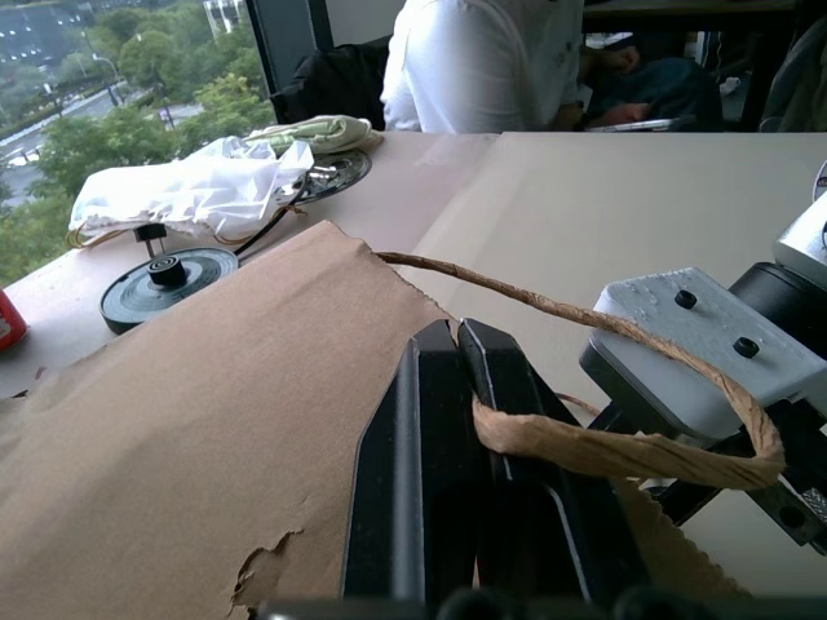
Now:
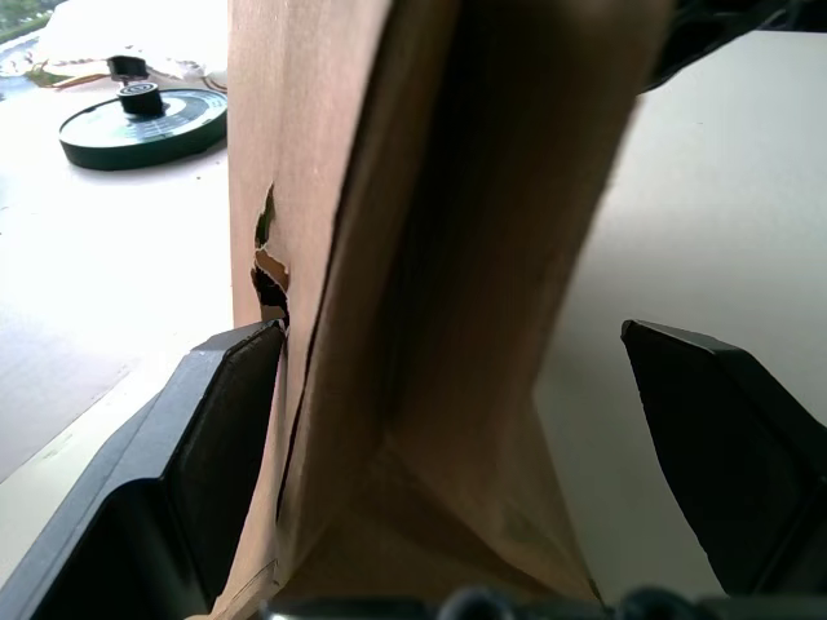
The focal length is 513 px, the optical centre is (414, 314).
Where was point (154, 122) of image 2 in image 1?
[179, 290]
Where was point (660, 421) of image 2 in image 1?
on the gripper
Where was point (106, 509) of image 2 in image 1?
on the gripper
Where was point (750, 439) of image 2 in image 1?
out of view
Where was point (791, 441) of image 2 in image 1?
on the gripper
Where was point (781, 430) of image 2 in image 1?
on the gripper
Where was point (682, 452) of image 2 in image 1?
on the gripper
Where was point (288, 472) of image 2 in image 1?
out of view
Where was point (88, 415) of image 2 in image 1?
hidden
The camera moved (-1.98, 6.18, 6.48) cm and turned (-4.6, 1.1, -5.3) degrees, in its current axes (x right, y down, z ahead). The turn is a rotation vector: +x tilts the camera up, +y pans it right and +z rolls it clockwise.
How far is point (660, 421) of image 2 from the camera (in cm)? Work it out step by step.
Same point in image 1: it moves with the camera, so can't triangulate
Depth ≈ 9.0 cm
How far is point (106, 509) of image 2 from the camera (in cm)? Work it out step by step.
Same point in image 1: it moves with the camera, so can't triangulate
Depth ≈ 5.6 cm
